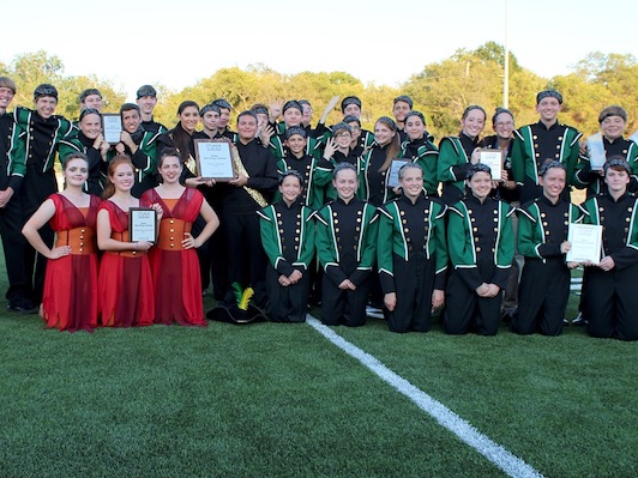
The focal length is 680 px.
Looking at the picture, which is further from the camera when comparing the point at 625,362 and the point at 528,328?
the point at 528,328

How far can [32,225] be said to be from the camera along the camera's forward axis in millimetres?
5640

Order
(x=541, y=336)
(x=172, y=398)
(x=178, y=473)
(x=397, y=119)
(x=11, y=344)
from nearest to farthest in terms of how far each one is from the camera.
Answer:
1. (x=178, y=473)
2. (x=172, y=398)
3. (x=11, y=344)
4. (x=541, y=336)
5. (x=397, y=119)

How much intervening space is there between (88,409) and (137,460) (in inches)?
29.8

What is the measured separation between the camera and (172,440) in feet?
10.6

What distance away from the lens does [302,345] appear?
5300 millimetres

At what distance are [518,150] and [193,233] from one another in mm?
3377

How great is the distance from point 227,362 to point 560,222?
3290 millimetres

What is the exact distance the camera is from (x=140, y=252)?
19.8 feet

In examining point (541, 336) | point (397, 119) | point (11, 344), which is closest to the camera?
point (11, 344)

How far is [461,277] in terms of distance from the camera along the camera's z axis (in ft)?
20.0

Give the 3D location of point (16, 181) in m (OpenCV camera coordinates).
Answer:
(-2.90, -0.55, 6.31)

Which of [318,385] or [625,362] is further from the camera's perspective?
[625,362]

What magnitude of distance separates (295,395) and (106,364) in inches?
55.5

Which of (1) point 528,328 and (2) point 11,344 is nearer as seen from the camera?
(2) point 11,344

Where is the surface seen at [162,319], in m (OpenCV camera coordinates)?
(-1.41, 0.73, 6.06)

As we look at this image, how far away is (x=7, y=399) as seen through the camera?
3.69 metres

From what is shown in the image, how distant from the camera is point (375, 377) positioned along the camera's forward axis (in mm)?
4424

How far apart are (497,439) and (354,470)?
0.84m

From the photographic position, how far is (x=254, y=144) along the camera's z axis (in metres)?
7.07

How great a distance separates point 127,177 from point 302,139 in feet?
6.97

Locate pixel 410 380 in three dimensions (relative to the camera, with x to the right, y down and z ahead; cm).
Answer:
(58, 90, 441)

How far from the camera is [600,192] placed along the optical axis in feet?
21.8
